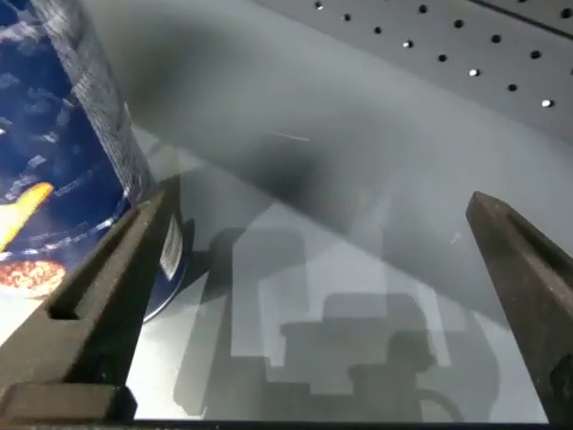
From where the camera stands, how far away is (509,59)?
0.844ft

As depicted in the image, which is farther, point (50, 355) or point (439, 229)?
point (439, 229)

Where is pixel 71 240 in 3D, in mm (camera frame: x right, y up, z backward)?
(-65, -8, -119)

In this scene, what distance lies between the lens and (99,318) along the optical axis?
0.250ft

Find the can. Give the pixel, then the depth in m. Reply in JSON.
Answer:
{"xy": [22, 155], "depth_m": 0.095}

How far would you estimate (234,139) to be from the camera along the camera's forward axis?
0.253 metres

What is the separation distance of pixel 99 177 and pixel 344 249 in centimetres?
13.5

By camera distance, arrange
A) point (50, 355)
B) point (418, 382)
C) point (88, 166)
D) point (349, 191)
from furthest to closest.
point (349, 191) > point (418, 382) > point (88, 166) > point (50, 355)

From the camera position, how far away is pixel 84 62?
0.325 ft

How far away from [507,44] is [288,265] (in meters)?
0.206

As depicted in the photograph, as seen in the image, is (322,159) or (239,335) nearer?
(239,335)

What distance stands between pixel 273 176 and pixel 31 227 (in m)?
0.147

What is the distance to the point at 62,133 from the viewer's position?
100 mm

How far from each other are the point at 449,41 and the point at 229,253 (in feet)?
0.693

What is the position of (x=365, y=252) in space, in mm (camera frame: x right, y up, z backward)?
(44, -21, -215)

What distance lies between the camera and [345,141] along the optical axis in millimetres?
259

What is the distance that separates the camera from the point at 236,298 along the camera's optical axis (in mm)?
194

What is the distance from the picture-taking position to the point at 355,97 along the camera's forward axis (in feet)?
0.924
